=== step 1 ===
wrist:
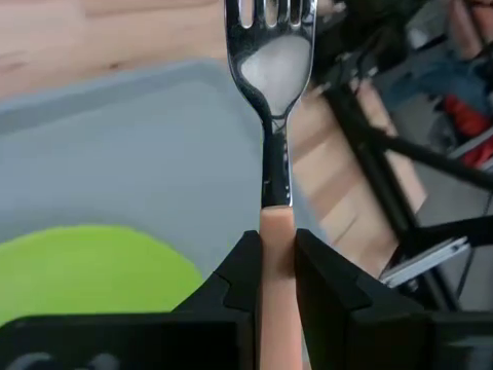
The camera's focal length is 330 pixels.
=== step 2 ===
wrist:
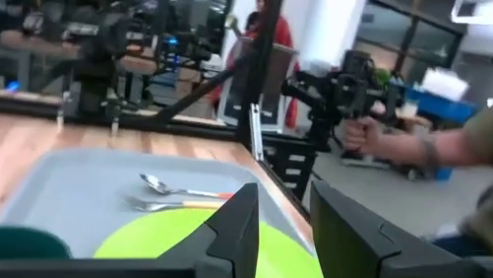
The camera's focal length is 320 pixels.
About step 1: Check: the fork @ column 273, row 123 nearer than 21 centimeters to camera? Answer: Yes
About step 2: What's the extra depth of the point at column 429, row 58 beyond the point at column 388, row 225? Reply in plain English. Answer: Relative to the point at column 388, row 225, the point at column 429, row 58 is further back by 473.4 centimeters.
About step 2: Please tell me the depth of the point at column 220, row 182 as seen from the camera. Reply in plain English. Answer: Measured from the camera, the point at column 220, row 182 is 59.1 centimeters away.
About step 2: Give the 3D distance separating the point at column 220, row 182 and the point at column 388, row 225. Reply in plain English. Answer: The point at column 220, row 182 and the point at column 388, row 225 are 52.9 centimeters apart.
